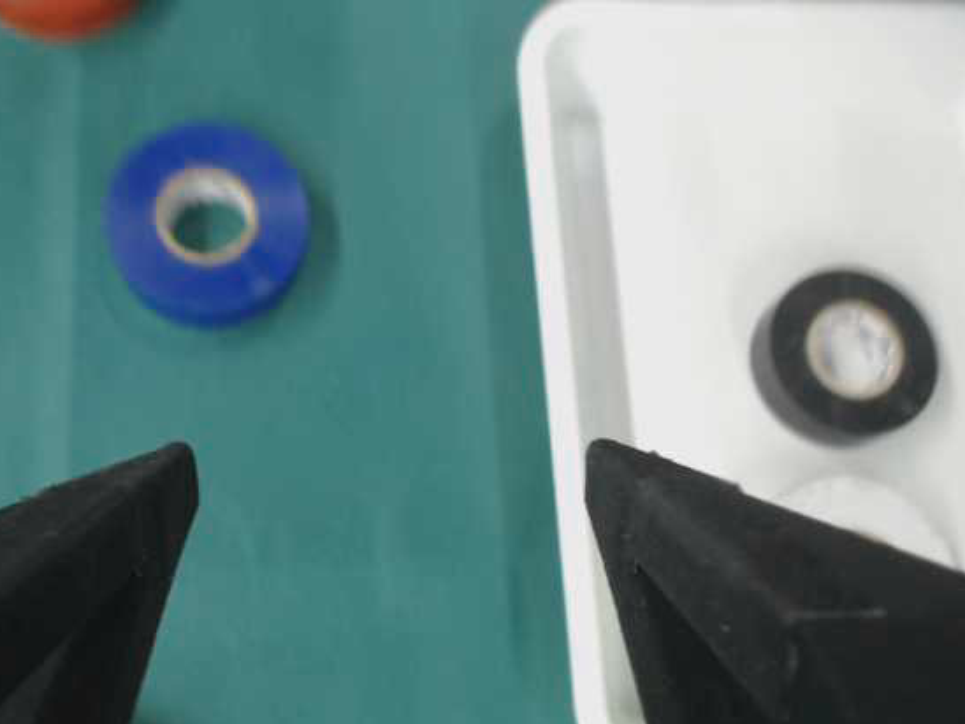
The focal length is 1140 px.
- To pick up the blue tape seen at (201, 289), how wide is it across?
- Approx. 7.3cm
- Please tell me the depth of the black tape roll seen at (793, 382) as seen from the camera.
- Approx. 42.3cm
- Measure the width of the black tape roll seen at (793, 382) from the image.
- Approx. 6.5cm
